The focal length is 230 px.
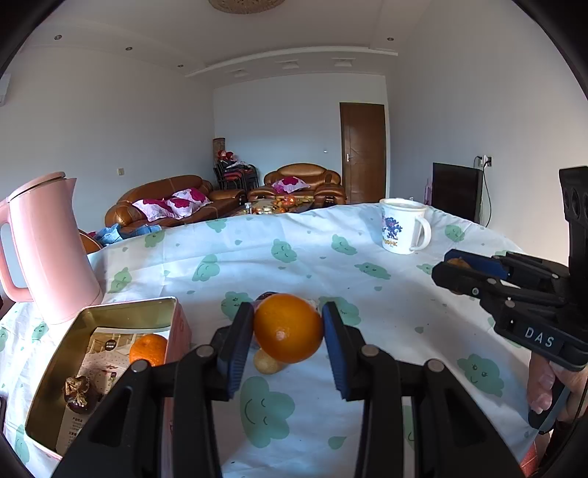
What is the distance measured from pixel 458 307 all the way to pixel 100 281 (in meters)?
0.601

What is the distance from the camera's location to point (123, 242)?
372 mm

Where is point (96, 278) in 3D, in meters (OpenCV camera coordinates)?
(-0.373, 0.053, 0.319)

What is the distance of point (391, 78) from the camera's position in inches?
113.33

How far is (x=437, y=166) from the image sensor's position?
1.565m

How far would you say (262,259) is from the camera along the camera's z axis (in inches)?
15.92

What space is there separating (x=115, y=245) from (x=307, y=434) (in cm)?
46.5

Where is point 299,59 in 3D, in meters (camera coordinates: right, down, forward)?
(0.205, -3.290, 2.811)

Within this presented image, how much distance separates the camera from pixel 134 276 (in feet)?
1.114

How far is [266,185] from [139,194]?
2171 mm

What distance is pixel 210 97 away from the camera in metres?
3.744

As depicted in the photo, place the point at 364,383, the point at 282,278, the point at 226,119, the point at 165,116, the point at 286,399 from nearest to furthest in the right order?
the point at 364,383 < the point at 286,399 < the point at 282,278 < the point at 165,116 < the point at 226,119

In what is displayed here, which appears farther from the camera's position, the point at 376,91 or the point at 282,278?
the point at 376,91

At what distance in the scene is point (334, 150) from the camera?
393.7 centimetres

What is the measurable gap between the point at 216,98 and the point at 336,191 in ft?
10.847

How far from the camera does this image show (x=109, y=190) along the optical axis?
198.1 centimetres

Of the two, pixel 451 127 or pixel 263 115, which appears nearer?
pixel 451 127

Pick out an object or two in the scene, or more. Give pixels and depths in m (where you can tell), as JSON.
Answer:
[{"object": "open gold tin", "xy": [110, 313], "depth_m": 0.206}, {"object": "dark wrinkled fruit", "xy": [79, 395]}]
